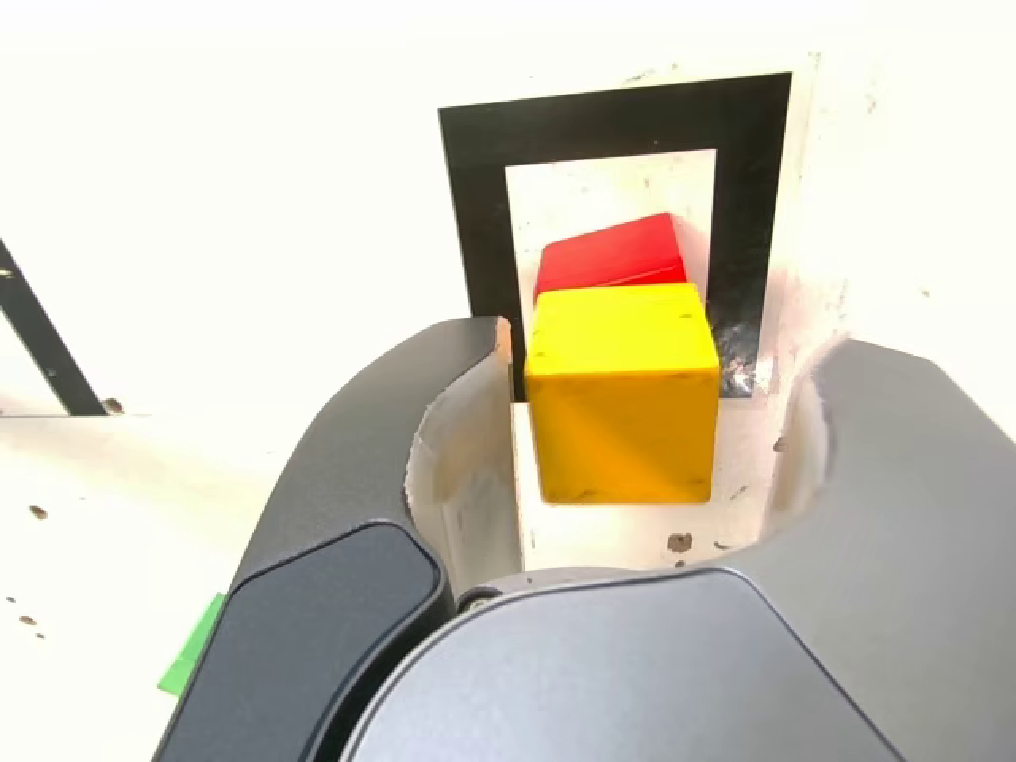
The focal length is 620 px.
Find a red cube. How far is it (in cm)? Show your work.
Position in the image: (610, 256)
Edges: (540, 261), (680, 246)
Size in the image = sqrt((680 - 540)**2 + (261 - 246)**2) = 141 px
Actual size ~ 4.2 cm
Distance = focal length * actual size / size in the image = 620 * 4.2 / 141 = 18.5 cm
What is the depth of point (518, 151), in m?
0.184
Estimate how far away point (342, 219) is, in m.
0.204
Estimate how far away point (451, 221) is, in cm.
19.9
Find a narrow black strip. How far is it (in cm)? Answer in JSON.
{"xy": [40, 342], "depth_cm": 25.2}
